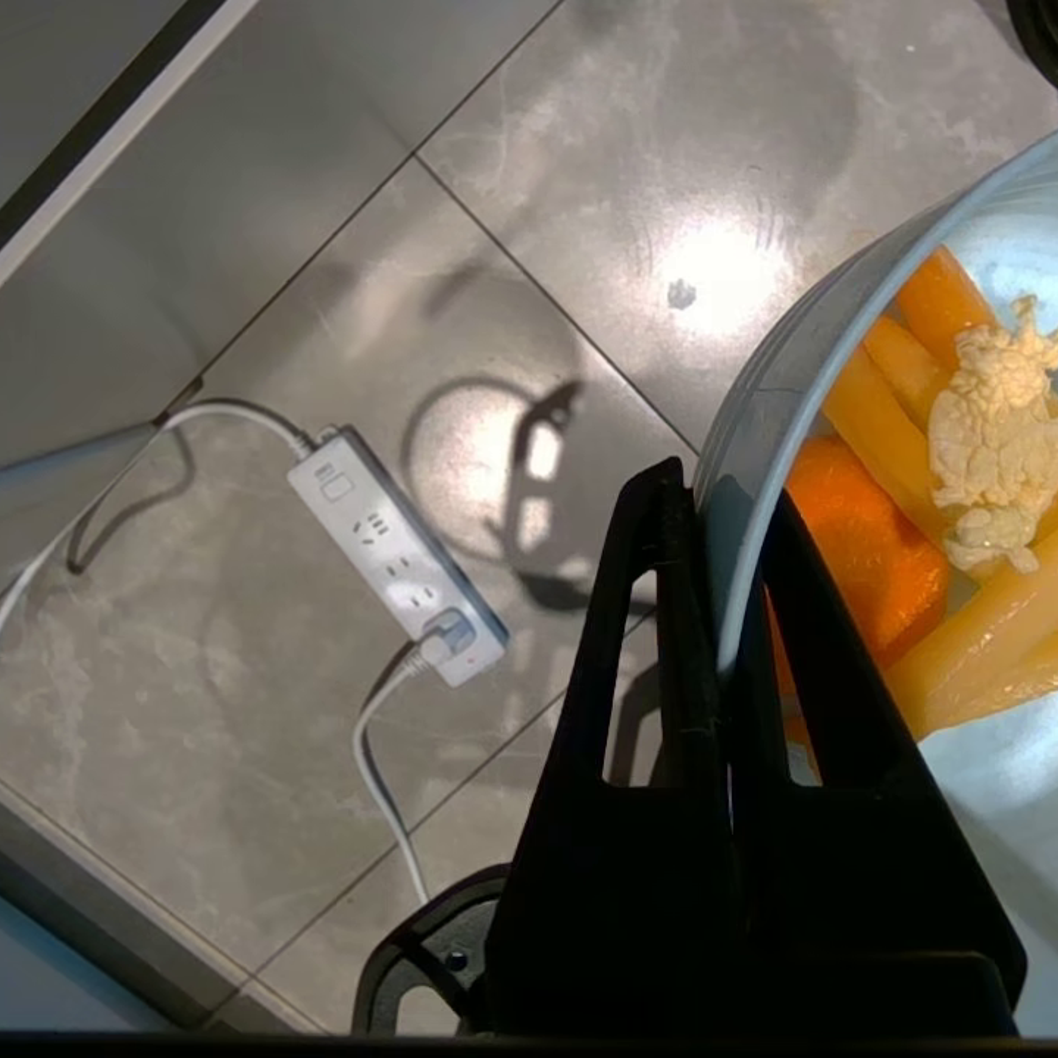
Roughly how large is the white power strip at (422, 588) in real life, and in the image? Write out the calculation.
Real size ≈ 20.9 cm
Edge pixels: (316, 448), (484, 669)
Size in pixels = √((484 − 316)² + (669 − 448)²) = 278 px
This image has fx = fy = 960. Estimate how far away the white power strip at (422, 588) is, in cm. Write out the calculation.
Distance = focal length × real size / size in pixels = 960 × 20.9 / 278 = 72.2 cm
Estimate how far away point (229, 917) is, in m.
0.83
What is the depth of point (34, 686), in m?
0.77
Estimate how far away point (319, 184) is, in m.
0.49
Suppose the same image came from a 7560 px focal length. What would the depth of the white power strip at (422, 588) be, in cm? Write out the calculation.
Distance = focal length × real size / size in pixels = 7560 × 20.9 / 278 = 568.4 cm
